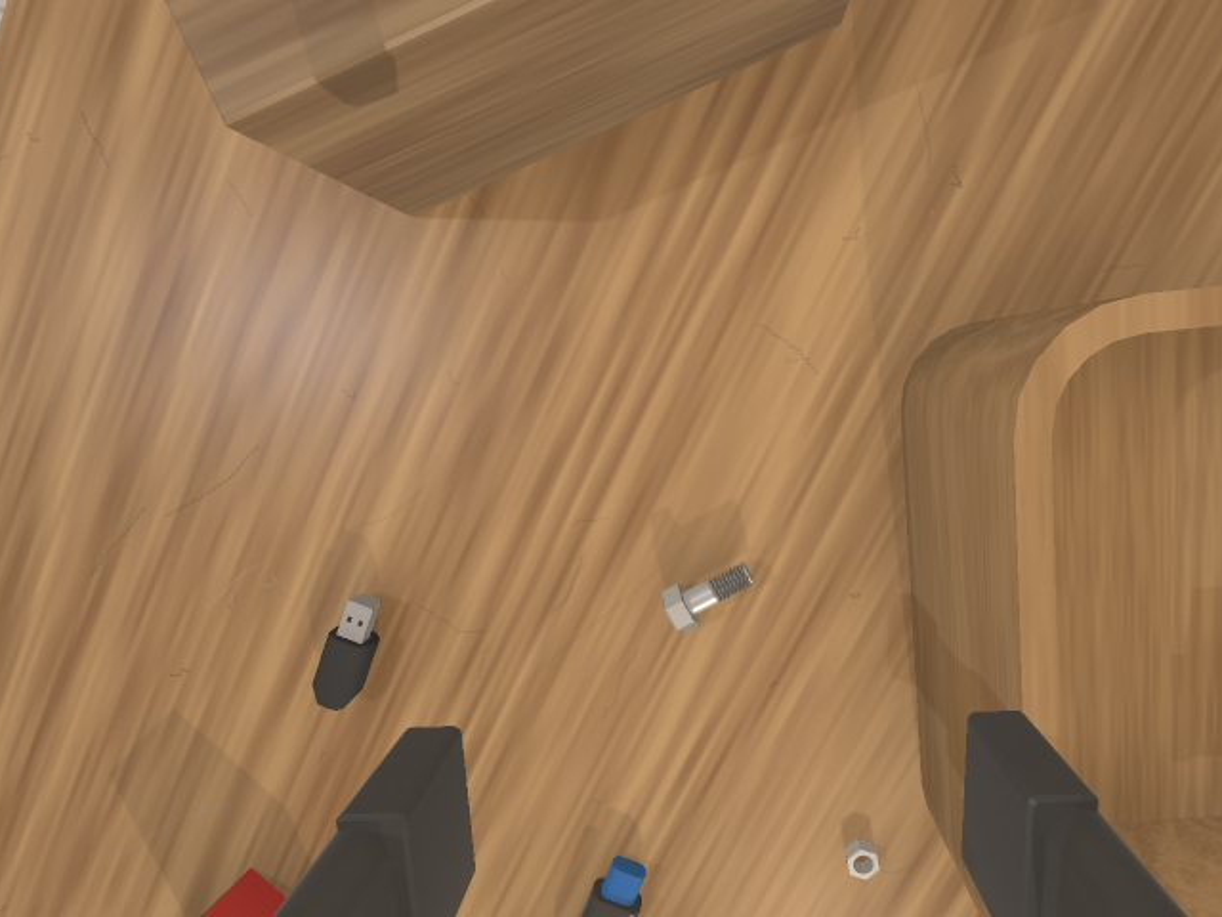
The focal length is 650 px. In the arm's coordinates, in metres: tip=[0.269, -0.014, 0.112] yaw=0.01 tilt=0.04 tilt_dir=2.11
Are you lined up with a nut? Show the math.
Nut: pixel (865, 866)
Where the gripper would land: (715, 561)
Error right in the image ~ 0.046 m
Error up in the image ~ -0.104 m
Image right, in the arm's axes = (cos(yaw), sin(yaw)) = (cos(0.01), sin(0.01)) = (1.000, 0.010)
Image up, in the arm's axes = (-sin(yaw), cos(yaw)) = (-0.010, 1.000)
Move = error right * image right + error up * image up = 0.046 * (1.000, 0.010) + (-0.104) * (-0.010, 1.000) = (0.047, -0.104) m
New position = tip + move = (0.269, -0.014) + (0.047, -0.104) = (0.316, -0.118) m
Distance to move = sqrt(0.047**2 + (-0.104)**2) = 0.114 m
Lined up (within 0.02 m)? 0.114 >= 0.02, so no
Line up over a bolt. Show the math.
Bolt: pixel (703, 597)
Where the gripper would land: (715, 561)
Error right in the image ~ -0.004 m
Error up in the image ~ -0.008 m
Image right, in the arm's axes = (cos(yaw), sin(yaw)) = (cos(0.01), sin(0.01)) = (1.000, 0.010)
Image up, in the arm's axes = (-sin(yaw), cos(yaw)) = (-0.010, 1.000)
Move = error right * image right + error up * image up = -0.004 * (1.000, 0.010) + (-0.008) * (-0.010, 1.000) = (-0.004, -0.008) m
New position = tip + move = (0.269, -0.014) + (-0.004, -0.008) = (0.265, -0.022) m
Distance to move = sqrt((-0.004)**2 + (-0.008)**2) = 0.009 m
Lined up already (within 0.02 m)? 0.009 < 0.02, so yes
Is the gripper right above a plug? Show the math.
Plug: pixel (348, 654)
Where the gripper would land: (715, 561)
Error right in the image ~ -0.111 m
Error up in the image ~ -0.023 m
Image right, in the arm's axes = (cos(yaw), sin(yaw)) = (cos(0.01), sin(0.01)) = (1.000, 0.010)
Image up, in the arm's axes = (-sin(yaw), cos(yaw)) = (-0.010, 1.000)
Move = error right * image right + error up * image up = -0.111 * (1.000, 0.010) + (-0.023) * (-0.010, 1.000) = (-0.111, -0.024) m
New position = tip + move = (0.269, -0.014) + (-0.111, -0.024) = (0.158, -0.038) m
Distance to move = sqrt((-0.111)**2 + (-0.024)**2) = 0.114 m
Lined up (within 0.02 m)? 0.114 >= 0.02, so no
